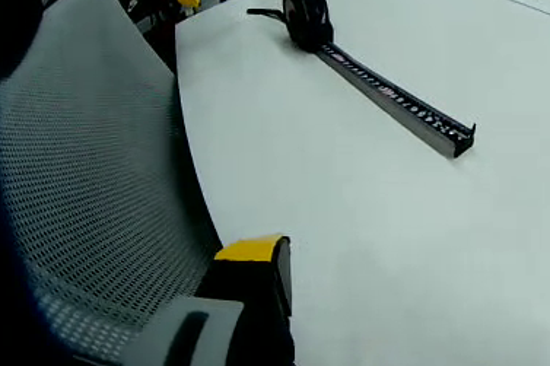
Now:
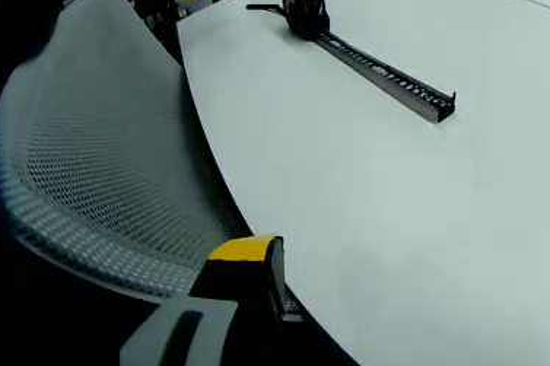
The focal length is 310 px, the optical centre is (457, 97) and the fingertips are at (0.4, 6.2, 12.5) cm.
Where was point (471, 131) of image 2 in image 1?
[489, 164]
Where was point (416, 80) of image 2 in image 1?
[429, 107]
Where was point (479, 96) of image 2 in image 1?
[496, 119]
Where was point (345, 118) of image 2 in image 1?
[345, 147]
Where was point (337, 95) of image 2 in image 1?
[338, 118]
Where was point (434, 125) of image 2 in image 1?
[450, 160]
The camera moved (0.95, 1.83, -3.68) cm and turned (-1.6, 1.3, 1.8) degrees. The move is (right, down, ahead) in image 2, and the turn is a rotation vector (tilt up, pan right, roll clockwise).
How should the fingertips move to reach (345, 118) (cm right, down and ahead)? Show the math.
Match in image 1: (345, 147)
Lens distortion: small
Corrected for the turn = (345, 147) rotated by (1.6, -1.3, -1.8) degrees = (339, 142)
Disparity in y = 142 - 118 = 24 px
Pixels from centre = 142 - 97 = 45 px
Depth = (focal length * move down - pixels from centre * move ahead) / disparity = (310 * 1.83 - 45 * (-3.68)) / 24 = (567.3 - (-165.6)) / 24 = 732.9 / 24 = 30.5 cm
Right of the camera ~ -11.6 cm
Down from the camera ~ 2.3 cm
Offset = (right, down, depth) - fingertips = (-11.6, 2.3, 30.5) - (0.4, 6.2, 12.5) = (-12.0, -3.9, 18.0) cm
Would closing now pinch that exact spot? no
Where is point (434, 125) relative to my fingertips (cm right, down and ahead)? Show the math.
Match in image 1: (450, 160)
Lens distortion: small
Corrected for the turn = (450, 160) rotated by (1.6, -1.3, -1.8) degrees = (445, 151)
Disparity in y = 151 - 125 = 26 px
Pixels from centre = 151 - 97 = 54 px
Depth = (focal length * move down - pixels from centre * move ahead) / disparity = (310 * 1.83 - 54 * (-3.68)) / 26 = (567.3 - (-198.72)) / 26 = 766.02 / 26 = 29.5 cm
Right of the camera = (x - centre x) * depth / focal length = (434 - 457) * 29.5 / 310 = -2.2 cm
Down from the camera = (y - centre y) * depth / focal length = (125 - 97) * 29.5 / 310 = 2.7 cm
Offset = (right, down, depth) - fingertips = (-2.2, 2.7, 29.5) - (0.4, 6.2, 12.5) = (-2.6, -3.5, 17.0) cm
Would closing now pinch that exact spot? no
